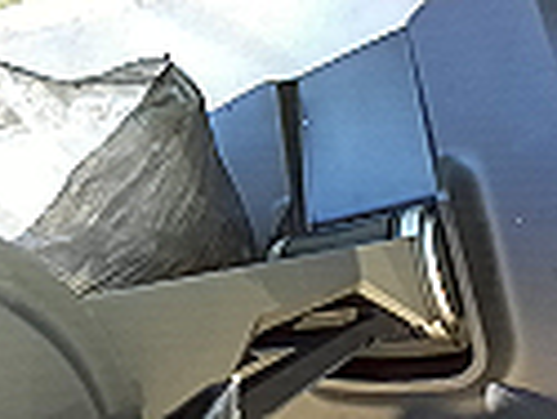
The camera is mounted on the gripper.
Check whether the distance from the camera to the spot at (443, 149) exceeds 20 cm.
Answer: Yes
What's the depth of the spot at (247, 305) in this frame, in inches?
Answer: 7 in
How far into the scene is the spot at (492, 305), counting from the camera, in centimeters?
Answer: 36 cm
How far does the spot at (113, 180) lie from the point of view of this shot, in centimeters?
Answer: 27 cm
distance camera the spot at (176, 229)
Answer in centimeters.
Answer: 30 cm
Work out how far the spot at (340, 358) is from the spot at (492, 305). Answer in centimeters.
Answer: 20 cm
